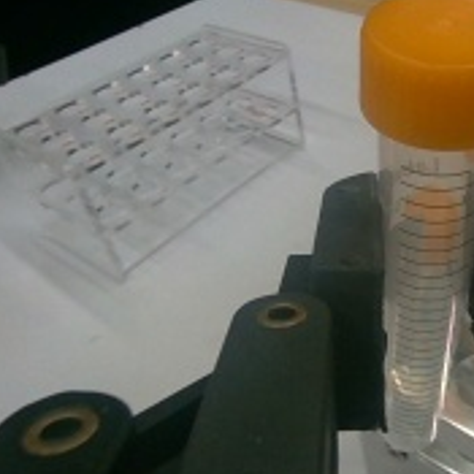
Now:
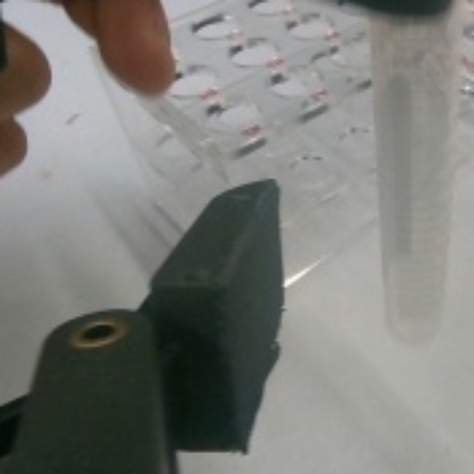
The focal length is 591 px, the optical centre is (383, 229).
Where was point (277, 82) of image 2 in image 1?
[111, 132]
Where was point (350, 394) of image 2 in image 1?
[185, 313]
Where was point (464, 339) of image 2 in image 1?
[258, 272]
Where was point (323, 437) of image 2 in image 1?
[168, 338]
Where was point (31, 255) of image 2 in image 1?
out of view
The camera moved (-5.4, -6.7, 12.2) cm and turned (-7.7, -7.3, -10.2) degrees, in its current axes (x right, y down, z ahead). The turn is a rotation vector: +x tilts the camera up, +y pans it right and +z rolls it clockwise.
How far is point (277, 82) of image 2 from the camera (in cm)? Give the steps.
Same point in image 1: (111, 132)
Lens distortion: small
With the camera's turn undone = (111, 132) rotated by (7.7, 7.3, 10.2) degrees = (217, 15)
Parallax in y = 15 − 82 = -67 px
Pixels from centre = 15 − 229 = -214 px
Depth = (focal length × move down − pixels from centre × move ahead) / parallax = (591 × (-6.7) − (-214) × 12.2) / (-67) = (-3959.7 − (-2610.8)) / (-67) = -1348.9 / (-67) = 20.1 cm
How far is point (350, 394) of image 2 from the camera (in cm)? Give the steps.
Same point in image 1: (185, 313)
Lens distortion: small
With the camera's turn undone = (185, 313) rotated by (7.7, 7.3, 10.2) degrees = (262, 204)
Parallax in y = 204 − 394 = -190 px
Pixels from centre = 204 − 229 = -25 px
Depth = (focal length × move down − pixels from centre × move ahead) / parallax = (591 × (-6.7) − (-25) × 12.2) / (-190) = (-3959.7 − (-305)) / (-190) = -3654.7 / (-190) = 19.2 cm
